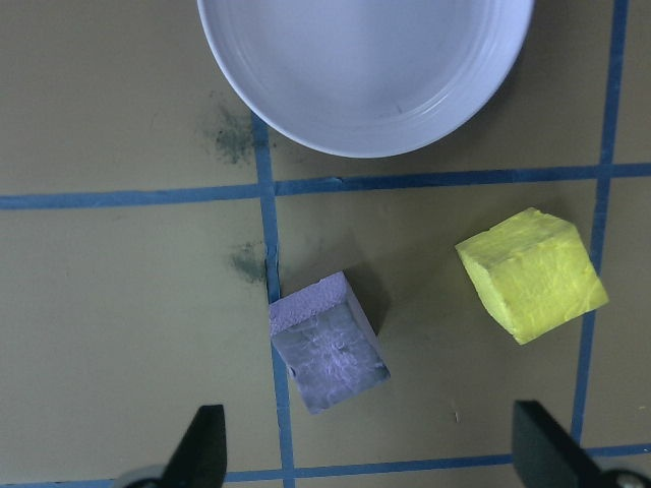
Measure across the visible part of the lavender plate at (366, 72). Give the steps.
True size ≈ 16.8 cm
Edges: (227, 79), (504, 79)
Apparent size = 504 − 227 = 277 px
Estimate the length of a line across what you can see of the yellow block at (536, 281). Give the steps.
True size ≈ 7.9 cm
Edges: (506, 219), (558, 325)
Apparent size = √((558 − 506)² + (325 − 219)²) = 118 px
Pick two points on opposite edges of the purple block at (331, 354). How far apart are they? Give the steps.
True size ≈ 8.2 cm
Edges: (299, 290), (352, 396)
Apparent size = √((352 − 299)² + (396 − 290)²) = 119 px
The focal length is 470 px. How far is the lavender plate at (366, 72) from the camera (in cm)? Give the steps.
Depth = focal length × true size ÷ apparent size = 470 × 16.8 ÷ 277 = 28.5 cm
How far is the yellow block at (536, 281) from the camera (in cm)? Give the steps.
Depth = focal length × true size ÷ apparent size = 470 × 7.9 ÷ 118 = 31.5 cm
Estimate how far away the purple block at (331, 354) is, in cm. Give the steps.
Depth = focal length × true size ÷ apparent size = 470 × 8.2 ÷ 119 = 32.4 cm
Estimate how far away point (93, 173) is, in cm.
31.9
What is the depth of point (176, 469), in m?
0.11
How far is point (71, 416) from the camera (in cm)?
36.5
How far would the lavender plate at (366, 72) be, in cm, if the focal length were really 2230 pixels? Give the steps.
Depth = focal length × true size ÷ apparent size = 2230 × 16.8 ÷ 277 = 135.2 cm
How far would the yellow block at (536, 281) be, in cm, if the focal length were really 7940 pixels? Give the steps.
Depth = focal length × true size ÷ apparent size = 7940 × 7.9 ÷ 118 = 531.6 cm
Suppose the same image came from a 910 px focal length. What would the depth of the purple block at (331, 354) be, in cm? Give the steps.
Depth = focal length × true size ÷ apparent size = 910 × 8.2 ÷ 119 = 62.7 cm
